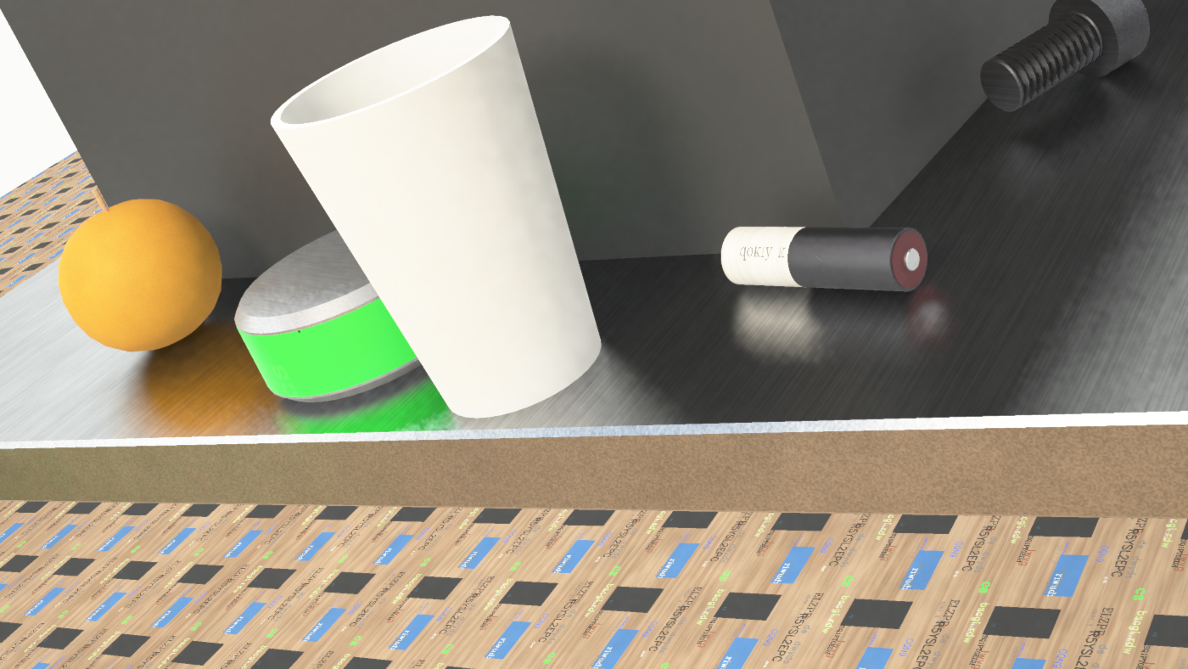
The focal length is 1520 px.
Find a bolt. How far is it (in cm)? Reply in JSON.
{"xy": [1067, 49], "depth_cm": 51.0}
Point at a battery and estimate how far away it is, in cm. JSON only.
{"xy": [826, 257], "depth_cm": 44.6}
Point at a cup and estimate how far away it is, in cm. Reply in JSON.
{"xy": [451, 210], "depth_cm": 43.1}
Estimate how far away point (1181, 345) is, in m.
0.362
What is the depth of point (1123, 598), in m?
1.443
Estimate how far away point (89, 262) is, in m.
0.612
